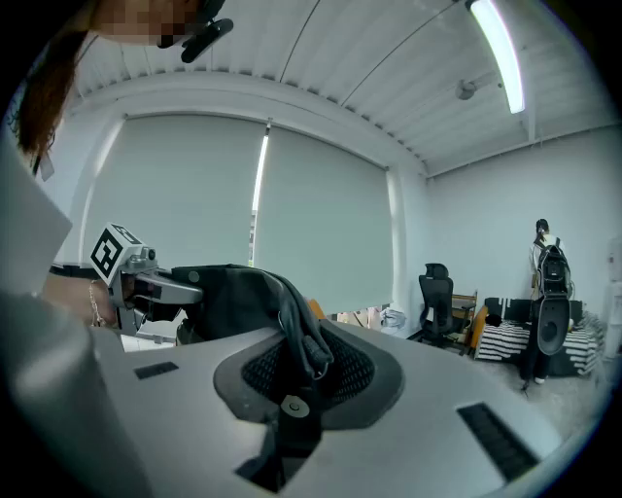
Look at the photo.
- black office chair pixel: (433, 292)
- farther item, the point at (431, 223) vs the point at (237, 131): the point at (431, 223)
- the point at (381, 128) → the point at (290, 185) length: 1.55 metres
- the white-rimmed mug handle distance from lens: no white-rimmed mug handle in view
